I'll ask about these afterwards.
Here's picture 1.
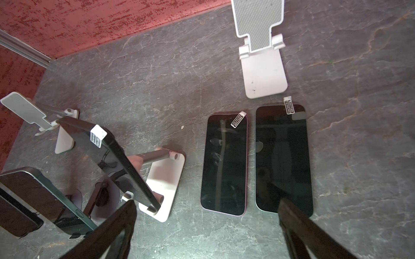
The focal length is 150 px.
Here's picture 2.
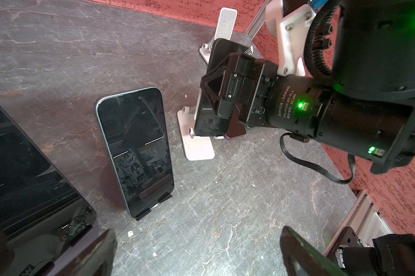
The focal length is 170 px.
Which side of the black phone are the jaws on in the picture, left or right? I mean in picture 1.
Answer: right
